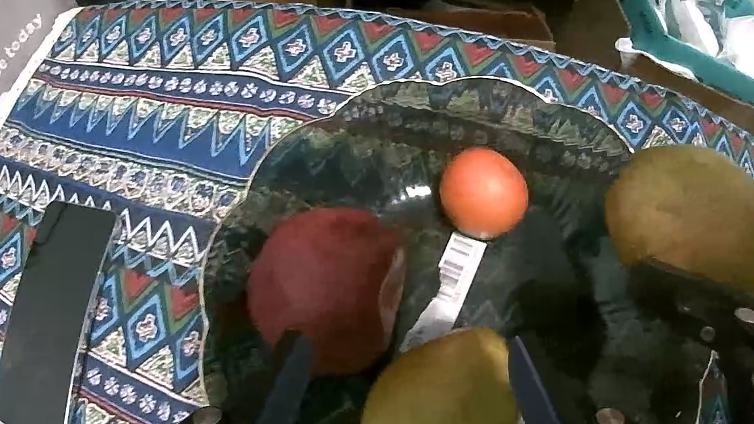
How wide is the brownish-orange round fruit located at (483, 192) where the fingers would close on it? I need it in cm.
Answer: About 4 cm
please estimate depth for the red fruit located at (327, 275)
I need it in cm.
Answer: About 15 cm
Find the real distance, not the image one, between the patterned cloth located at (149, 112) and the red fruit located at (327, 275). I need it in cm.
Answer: About 20 cm
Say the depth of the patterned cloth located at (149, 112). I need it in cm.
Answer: About 24 cm
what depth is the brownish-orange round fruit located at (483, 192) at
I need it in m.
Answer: About 0.19 m
